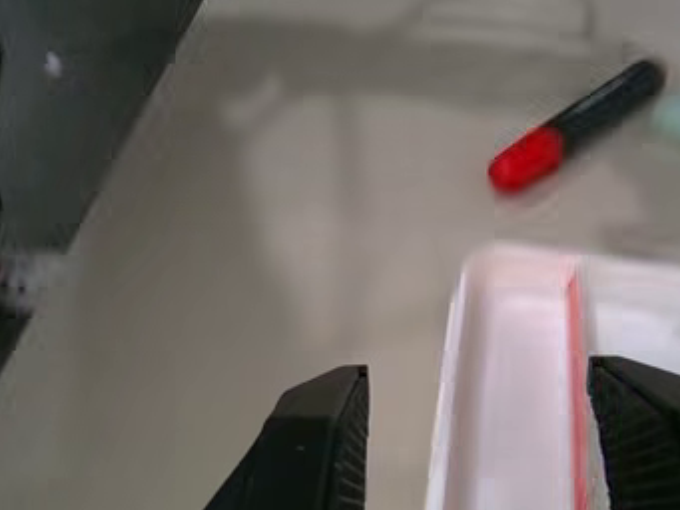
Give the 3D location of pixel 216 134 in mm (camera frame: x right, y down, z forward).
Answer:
(-52, -51, 349)

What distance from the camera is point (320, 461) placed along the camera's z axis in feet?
0.232

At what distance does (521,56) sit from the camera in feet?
1.282

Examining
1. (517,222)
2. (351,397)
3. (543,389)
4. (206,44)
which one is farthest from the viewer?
(206,44)

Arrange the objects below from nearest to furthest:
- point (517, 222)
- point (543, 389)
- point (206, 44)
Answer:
point (543, 389)
point (517, 222)
point (206, 44)

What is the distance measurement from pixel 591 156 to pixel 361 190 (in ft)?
0.330

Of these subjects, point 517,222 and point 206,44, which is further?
point 206,44

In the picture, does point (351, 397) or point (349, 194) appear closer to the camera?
point (351, 397)

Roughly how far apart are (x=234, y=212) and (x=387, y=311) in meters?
0.078

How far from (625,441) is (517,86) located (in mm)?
310

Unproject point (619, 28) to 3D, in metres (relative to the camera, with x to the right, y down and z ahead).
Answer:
(0.147, -0.119, 0.410)

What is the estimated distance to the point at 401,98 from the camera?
366 mm

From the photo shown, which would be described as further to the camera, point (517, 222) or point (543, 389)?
point (517, 222)

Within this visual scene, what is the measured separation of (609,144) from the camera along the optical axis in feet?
1.109

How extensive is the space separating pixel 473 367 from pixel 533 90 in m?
0.170

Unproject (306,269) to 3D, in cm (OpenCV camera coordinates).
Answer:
(-1.2, 0.6, 28.8)

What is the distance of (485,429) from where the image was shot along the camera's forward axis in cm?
23.4

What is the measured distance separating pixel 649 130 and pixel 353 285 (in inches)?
6.37

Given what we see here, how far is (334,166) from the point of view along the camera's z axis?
0.331 meters

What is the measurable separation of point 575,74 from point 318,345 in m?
0.205

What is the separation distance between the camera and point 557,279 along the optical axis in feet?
0.874

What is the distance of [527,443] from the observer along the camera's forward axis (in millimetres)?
229

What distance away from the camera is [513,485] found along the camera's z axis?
0.719ft
